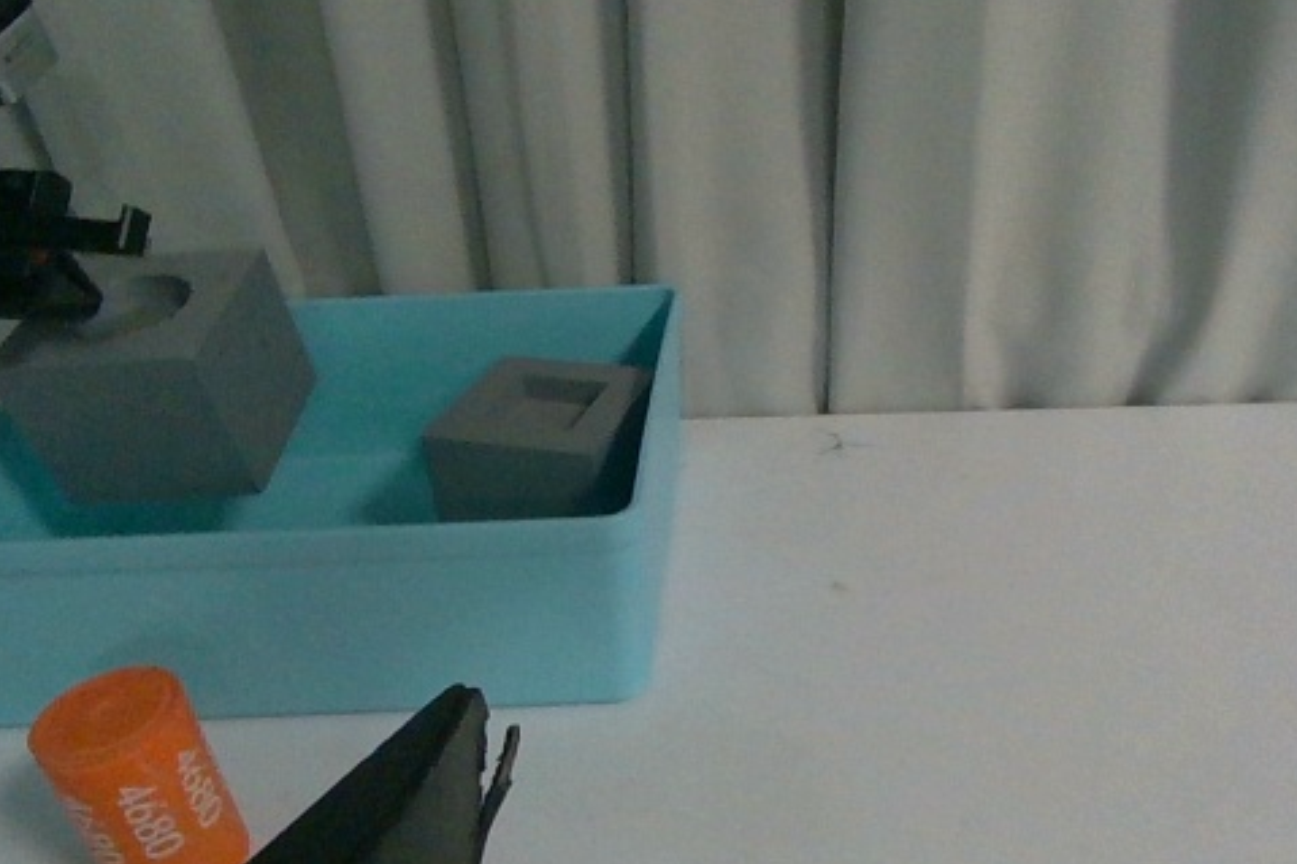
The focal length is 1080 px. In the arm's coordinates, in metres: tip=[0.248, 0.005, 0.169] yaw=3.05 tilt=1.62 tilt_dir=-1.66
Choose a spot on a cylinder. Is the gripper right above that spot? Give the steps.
Cylinder: pixel (144, 789)
Where the gripper would land: below the picture
Gap right in the picture: about -0.230 m
Gap up in the picture: about 0.185 m
Picture right, in the arm's axes = (cos(yaw), sin(yaw)) = (cos(3.05), sin(3.05)) = (-0.996, 0.091)
Picture up, in the arm's axes = (-sin(yaw), cos(yaw)) = (-0.091, -0.996)
Move = gap right * picture right + gap up * picture up = -0.230 * (-0.996, 0.091) + 0.185 * (-0.091, -0.996) = (0.212, -0.205) m
Target = tip + move = (0.248, 0.005) + (0.212, -0.205) = (0.460, -0.200) m
Distance to move = sqrt(0.212^2 + (-0.205)^2) = 0.295 m
Lined up (within 0.02 m)? 0.295 >= 0.02, so no
